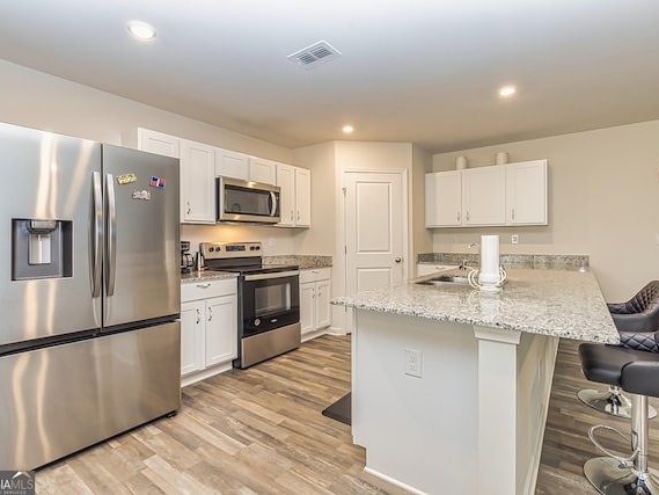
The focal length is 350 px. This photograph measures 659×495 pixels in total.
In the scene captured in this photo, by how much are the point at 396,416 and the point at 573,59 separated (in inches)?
103

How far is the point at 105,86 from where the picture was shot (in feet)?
9.18

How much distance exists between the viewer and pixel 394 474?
5.57 ft

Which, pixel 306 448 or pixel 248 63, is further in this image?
pixel 248 63

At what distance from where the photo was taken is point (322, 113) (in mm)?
3378

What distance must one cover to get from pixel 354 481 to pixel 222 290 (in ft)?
6.28

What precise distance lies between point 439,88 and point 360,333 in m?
2.18

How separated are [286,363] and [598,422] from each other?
2.46 meters

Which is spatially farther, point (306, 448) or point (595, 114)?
point (595, 114)

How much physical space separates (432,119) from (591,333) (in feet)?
9.82

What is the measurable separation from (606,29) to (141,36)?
2776 mm

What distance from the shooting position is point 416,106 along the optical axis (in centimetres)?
323

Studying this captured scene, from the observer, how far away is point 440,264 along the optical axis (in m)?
4.55

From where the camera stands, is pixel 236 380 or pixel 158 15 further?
pixel 236 380

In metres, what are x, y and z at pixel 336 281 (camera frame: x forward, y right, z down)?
(4.40, 0.09, 0.43)

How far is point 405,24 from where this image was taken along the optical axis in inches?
79.1

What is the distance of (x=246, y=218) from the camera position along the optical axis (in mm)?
3602

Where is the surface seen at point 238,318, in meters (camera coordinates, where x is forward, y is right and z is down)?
(3.23, -0.85, 0.65)

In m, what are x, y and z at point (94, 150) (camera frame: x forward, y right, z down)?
(1.99, -1.33, -0.55)

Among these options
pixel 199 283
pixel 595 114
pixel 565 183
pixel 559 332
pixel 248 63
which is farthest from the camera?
pixel 565 183

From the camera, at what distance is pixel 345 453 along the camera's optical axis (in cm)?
195

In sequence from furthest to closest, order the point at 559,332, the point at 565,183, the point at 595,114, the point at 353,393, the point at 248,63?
the point at 565,183 → the point at 595,114 → the point at 248,63 → the point at 353,393 → the point at 559,332

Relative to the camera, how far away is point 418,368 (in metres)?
1.60
